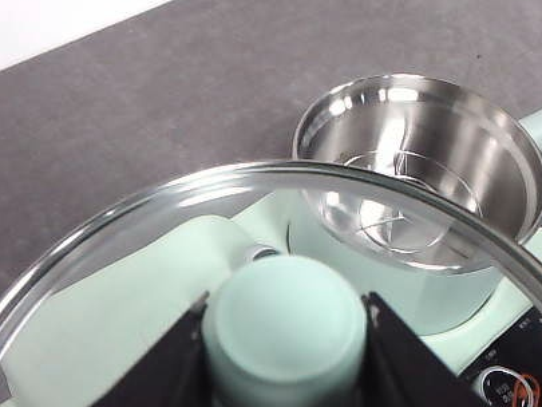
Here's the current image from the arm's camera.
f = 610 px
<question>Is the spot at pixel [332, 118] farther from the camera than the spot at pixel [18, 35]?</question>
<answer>No</answer>
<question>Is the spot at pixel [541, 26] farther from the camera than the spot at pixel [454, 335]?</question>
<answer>Yes</answer>
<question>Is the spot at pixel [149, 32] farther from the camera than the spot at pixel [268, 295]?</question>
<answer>Yes</answer>
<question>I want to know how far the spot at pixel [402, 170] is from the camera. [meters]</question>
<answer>0.426</answer>
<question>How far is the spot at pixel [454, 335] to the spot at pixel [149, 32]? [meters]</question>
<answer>0.459</answer>
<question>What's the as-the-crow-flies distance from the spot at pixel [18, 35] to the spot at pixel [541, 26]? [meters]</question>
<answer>0.577</answer>
